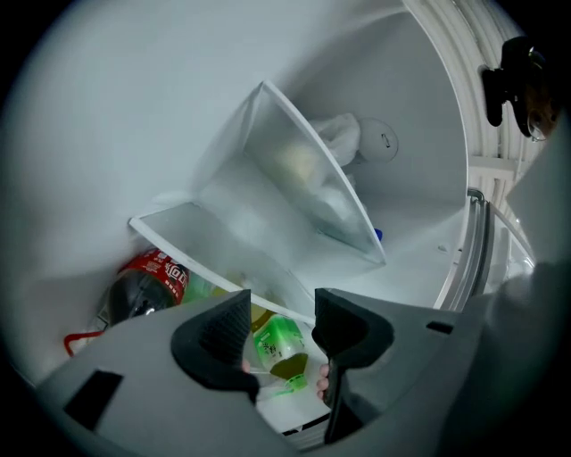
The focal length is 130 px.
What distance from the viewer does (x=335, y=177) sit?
17.5cm

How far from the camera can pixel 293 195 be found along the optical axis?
1.281 ft

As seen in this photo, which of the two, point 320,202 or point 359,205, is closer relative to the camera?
point 359,205

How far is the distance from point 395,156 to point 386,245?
0.22m

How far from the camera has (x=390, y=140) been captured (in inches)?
9.01

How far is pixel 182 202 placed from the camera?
23.4 centimetres

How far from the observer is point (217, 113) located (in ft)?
0.35

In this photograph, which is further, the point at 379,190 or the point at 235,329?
the point at 379,190

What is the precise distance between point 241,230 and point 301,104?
1.308ft

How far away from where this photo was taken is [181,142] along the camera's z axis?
97mm

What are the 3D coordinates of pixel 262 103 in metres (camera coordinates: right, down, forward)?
(-0.030, -0.160, 0.137)

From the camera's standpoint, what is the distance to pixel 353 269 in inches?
13.11

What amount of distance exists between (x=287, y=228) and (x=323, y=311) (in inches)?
15.81

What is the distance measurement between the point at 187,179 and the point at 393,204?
1.706 ft

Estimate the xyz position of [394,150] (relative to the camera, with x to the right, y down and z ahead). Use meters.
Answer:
(0.255, -0.181, 0.240)

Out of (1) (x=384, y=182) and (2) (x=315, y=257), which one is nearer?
(1) (x=384, y=182)

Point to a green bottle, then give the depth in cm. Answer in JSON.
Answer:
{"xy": [284, 344], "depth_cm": 22.4}

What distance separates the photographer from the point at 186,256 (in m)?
0.12
